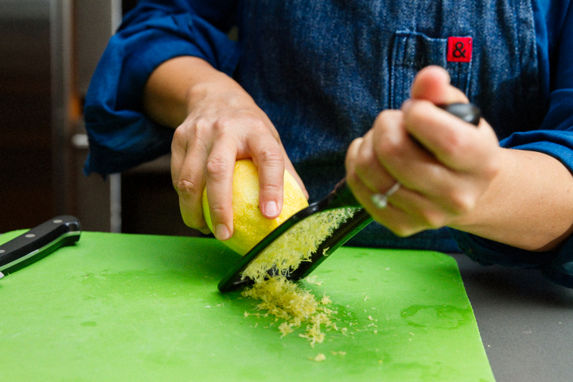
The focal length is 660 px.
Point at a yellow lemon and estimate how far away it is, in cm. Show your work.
Location: (250, 207)
Edge pixels: (223, 242), (291, 176)
Span in the image = √((291 − 223)² + (242 − 176)²) = 95 px
Actual span ≈ 6.8 cm
Depth = focal length × actual span ÷ span in the image = 660 × 6.8 ÷ 95 = 47.2 cm
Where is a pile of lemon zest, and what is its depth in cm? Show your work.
Location: (293, 307)
Edge pixels: (253, 285), (337, 329)
Span in the image = √((337 − 253)² + (329 − 285)²) = 95 px
Actual span ≈ 6.4 cm
Depth = focal length × actual span ÷ span in the image = 660 × 6.4 ÷ 95 = 44.5 cm
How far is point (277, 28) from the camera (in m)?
0.609
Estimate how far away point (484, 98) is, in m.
0.559
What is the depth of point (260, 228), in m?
0.466
